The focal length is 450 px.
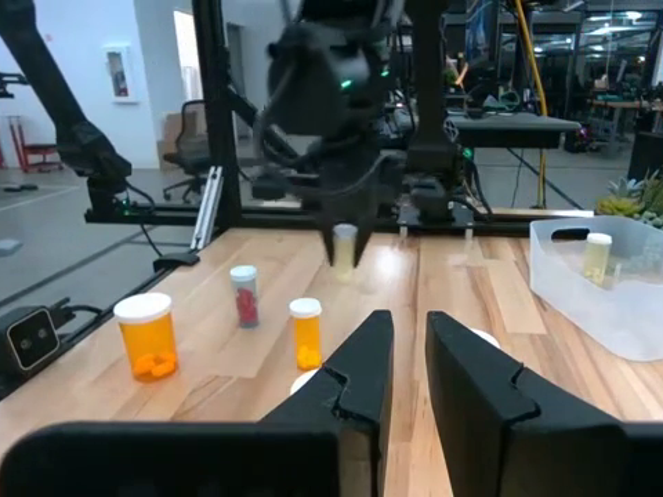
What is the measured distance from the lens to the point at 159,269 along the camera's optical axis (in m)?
0.64

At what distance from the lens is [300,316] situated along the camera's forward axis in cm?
38.9

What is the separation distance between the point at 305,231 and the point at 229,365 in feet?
1.29

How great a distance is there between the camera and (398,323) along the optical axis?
475 millimetres

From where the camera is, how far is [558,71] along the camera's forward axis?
4038 millimetres

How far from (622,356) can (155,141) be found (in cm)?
507.5

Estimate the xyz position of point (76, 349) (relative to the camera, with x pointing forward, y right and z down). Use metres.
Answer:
(0.457, -0.246, 0.099)

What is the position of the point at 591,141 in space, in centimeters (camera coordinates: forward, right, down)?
(414.7, 253.8, -104.6)

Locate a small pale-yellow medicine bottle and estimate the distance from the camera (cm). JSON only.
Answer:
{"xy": [343, 247], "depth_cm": 46.5}

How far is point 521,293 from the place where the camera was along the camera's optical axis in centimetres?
52.8

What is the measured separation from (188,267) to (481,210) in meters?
0.51

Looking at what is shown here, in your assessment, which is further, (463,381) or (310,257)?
(310,257)

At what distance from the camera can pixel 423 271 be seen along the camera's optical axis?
60.4 cm

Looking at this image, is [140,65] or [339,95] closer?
[339,95]

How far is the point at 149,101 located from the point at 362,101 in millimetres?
4976

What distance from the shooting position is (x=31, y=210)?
3.67m

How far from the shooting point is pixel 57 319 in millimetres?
447

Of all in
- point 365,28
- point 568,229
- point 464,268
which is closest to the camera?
point 365,28
